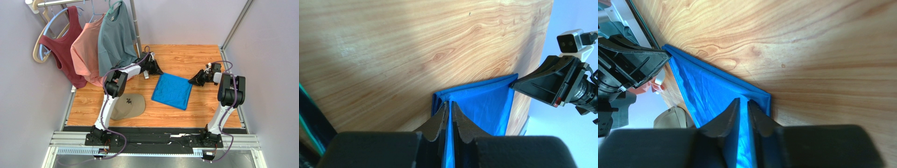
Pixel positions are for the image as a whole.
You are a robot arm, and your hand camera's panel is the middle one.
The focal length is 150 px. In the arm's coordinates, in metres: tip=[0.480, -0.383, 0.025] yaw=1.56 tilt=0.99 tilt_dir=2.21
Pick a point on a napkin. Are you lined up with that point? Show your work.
Napkin: pixel (488, 101)
Spot straight below the gripper: (444, 102)
Error right in the picture ≈ 0.108 m
Error up in the picture ≈ -0.039 m
Picture right, in the arm's axes = (cos(yaw), sin(yaw)) = (cos(1.56), sin(1.56)) = (0.011, 1.000)
Picture up, in the arm's axes = (-sin(yaw), cos(yaw)) = (-1.000, 0.011)
Move = error right × picture right + error up × picture up = 0.108 × (0.011, 1.000) + (-0.039) × (-1.000, 0.011) = (0.040, 0.108) m
Goal = tip + move = (0.480, -0.383) + (0.040, 0.108) = (0.520, -0.275) m
Distance to move = √(0.040² + 0.108²) = 0.115 m
Lined up (within 0.02 m)? 0.115 ≥ 0.02, so no
